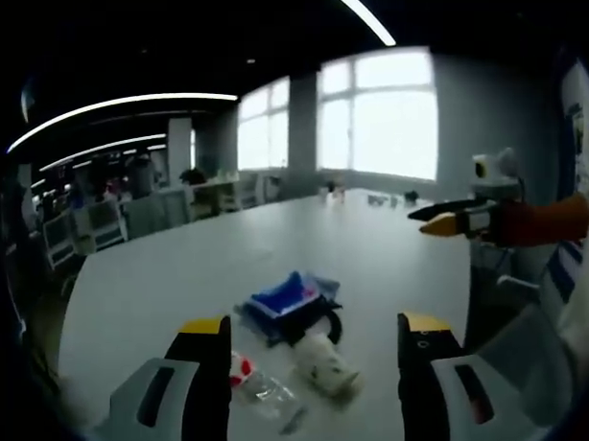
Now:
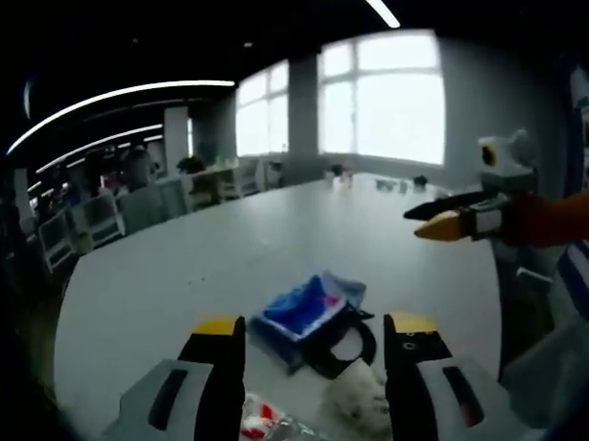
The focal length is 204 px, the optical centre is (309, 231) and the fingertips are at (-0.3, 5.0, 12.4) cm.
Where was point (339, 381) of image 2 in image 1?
[301, 343]
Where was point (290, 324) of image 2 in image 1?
[271, 305]
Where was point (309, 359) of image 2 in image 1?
[286, 337]
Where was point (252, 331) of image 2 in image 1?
[244, 313]
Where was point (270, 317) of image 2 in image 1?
[256, 299]
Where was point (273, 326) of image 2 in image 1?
[258, 306]
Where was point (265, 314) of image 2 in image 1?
[252, 297]
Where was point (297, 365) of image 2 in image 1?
[276, 340]
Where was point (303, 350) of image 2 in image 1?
[281, 328]
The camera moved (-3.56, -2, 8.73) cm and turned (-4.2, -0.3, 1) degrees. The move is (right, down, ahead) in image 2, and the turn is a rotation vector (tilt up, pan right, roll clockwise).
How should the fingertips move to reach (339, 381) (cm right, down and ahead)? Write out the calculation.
Same point in image 1: (301, 343)
Lens distortion: too large to triangulate
Depth by eye: about 16.1 cm
Right of the camera: about 2.9 cm
Down from the camera: about 14.9 cm
From the fingertips = (right, down, depth) - fingertips = (2.9, 14.9, 16.1) - (-0.3, 5.0, 12.4) = (3.2, 9.9, 3.7) cm
Would the fingertips close on that exact spot? no
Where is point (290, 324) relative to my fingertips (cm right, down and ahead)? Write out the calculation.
Same point in image 1: (271, 305)
Lens distortion: small
Without the rotation = (271, 305) rotated by (4.2, 0.3, -1) degrees = (274, 289)
Disparity in y = 289 - 324 = -35 px
Pixels from centre = 289 - 231 = 58 px
Depth = (focal length * move down - pixels from centre * move ahead) / disparity = (204 * (-2) - 58 * 8.73) / (-35) = (-408 - 506.34) / (-35) = -914.34 / (-35) = 26.1 cm
Right of the camera: about -2.7 cm
Down from the camera: about 12.9 cm
From the fingertips = (right, down, depth) - fingertips = (-2.7, 12.9, 26.1) - (-0.3, 5.0, 12.4) = (-2.4, 7.9, 13.7) cm
Would the fingertips close on that exact spot? no
